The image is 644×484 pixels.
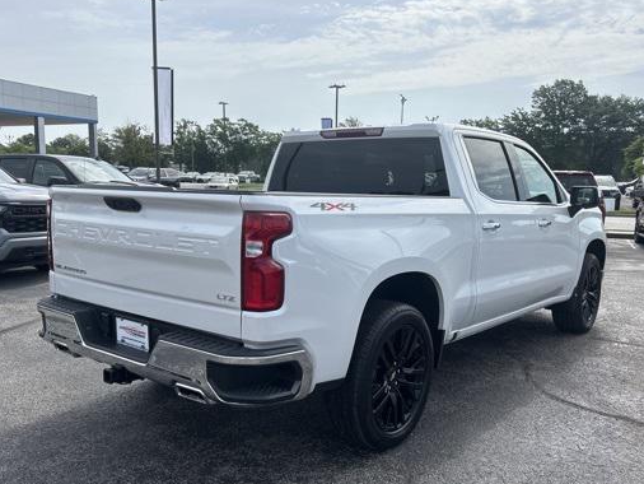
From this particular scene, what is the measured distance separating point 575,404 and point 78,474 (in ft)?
10.7

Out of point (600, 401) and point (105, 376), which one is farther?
point (600, 401)

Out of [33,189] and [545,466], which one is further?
[33,189]

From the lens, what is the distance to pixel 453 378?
198 inches

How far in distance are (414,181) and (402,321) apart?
4.32 feet

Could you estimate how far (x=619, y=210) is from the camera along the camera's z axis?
31737 millimetres

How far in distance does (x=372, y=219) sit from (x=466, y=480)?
1438 mm

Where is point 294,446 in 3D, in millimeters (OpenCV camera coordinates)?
(-159, 1187, 3723)

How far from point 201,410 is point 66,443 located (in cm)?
88

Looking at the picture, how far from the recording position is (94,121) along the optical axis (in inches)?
1684

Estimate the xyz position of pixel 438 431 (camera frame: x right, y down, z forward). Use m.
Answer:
(0.72, 1.17, 3.99)

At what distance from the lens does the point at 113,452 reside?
3.57 metres

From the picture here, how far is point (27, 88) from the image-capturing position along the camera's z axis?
37062 millimetres

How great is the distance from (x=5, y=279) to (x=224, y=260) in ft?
23.6

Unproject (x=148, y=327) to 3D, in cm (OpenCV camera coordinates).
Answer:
(-91, 45, 334)

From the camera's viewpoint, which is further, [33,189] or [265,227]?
[33,189]

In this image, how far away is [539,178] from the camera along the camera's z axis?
18.7 ft

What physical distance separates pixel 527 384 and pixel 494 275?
94cm

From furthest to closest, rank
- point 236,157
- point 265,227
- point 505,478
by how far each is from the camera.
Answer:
point 236,157 > point 505,478 > point 265,227

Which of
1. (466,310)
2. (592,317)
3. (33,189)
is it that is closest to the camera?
(466,310)

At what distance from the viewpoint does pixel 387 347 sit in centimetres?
360

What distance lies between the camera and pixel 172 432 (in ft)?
12.7

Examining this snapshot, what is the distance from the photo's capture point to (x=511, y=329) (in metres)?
6.72
